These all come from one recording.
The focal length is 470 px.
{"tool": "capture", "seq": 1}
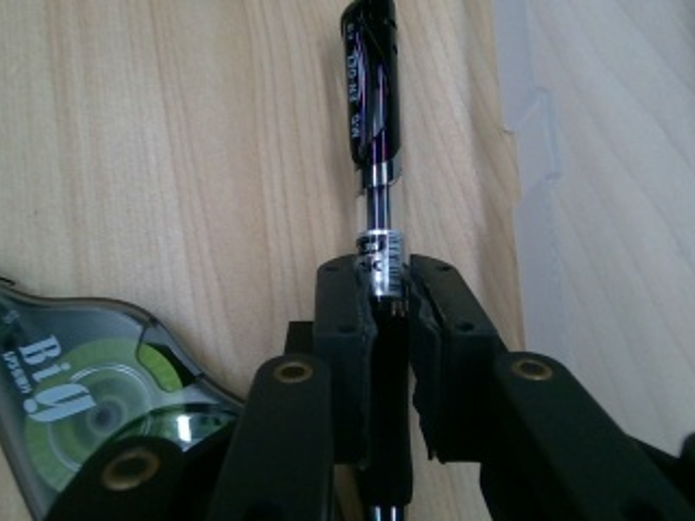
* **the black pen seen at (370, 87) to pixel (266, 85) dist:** 5 cm
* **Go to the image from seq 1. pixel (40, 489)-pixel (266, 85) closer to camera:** pixel (40, 489)
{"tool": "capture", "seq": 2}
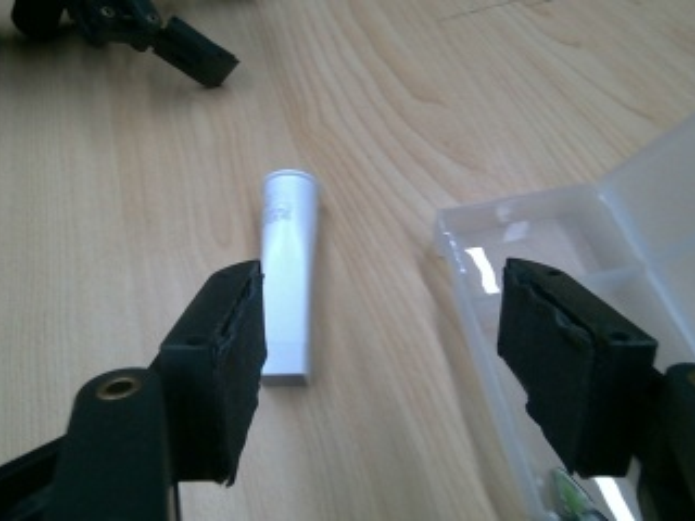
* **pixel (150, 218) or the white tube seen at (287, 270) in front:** the white tube seen at (287, 270)
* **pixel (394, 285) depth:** 20 cm
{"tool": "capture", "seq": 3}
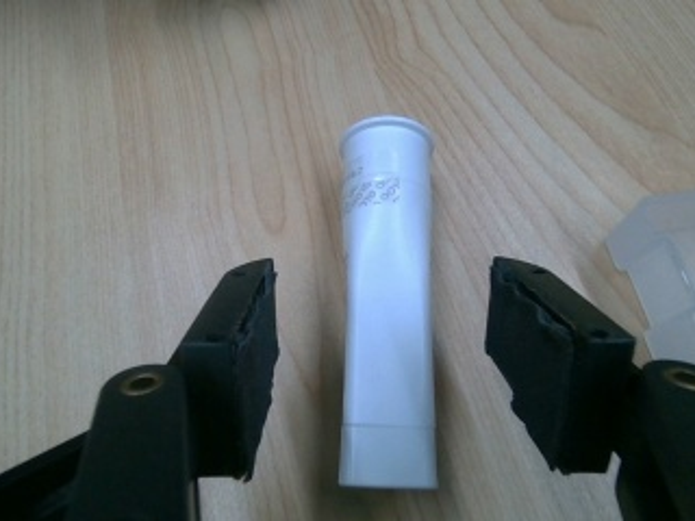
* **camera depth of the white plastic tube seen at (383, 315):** 11 cm
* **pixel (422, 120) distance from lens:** 16 cm
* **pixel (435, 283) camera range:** 13 cm
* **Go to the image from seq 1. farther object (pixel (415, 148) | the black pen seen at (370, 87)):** pixel (415, 148)
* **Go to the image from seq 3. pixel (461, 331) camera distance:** 13 cm
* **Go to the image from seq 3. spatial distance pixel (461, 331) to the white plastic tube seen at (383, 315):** 3 cm
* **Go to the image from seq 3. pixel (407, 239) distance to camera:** 11 cm
